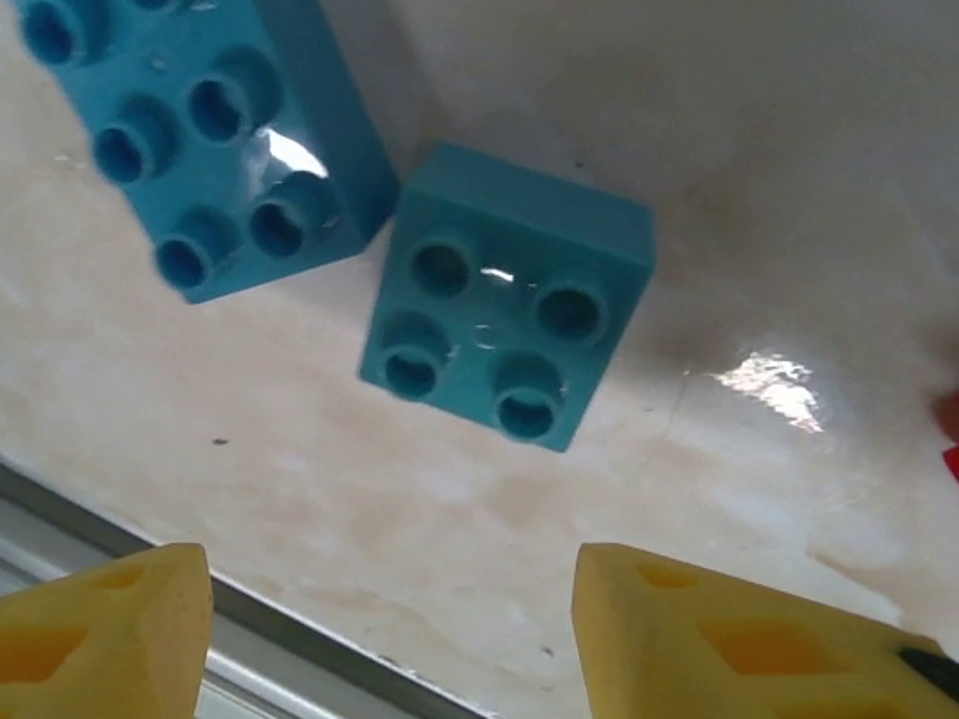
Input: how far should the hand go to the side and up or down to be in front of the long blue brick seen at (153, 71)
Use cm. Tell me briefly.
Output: Just 2.9 cm left and 6.1 cm up.
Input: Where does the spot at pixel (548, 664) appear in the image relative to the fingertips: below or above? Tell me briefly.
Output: The spot at pixel (548, 664) appears below the fingertips in the image.
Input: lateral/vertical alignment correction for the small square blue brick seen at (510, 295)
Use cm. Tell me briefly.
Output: Adjust 1.5 cm right and 3.6 cm up.
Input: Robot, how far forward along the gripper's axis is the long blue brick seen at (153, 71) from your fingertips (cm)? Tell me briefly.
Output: Roughly 2.2 cm ahead of the tips.
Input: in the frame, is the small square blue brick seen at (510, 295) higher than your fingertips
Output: Yes.
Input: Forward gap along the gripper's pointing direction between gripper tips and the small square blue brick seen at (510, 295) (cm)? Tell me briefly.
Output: 1.1 cm.
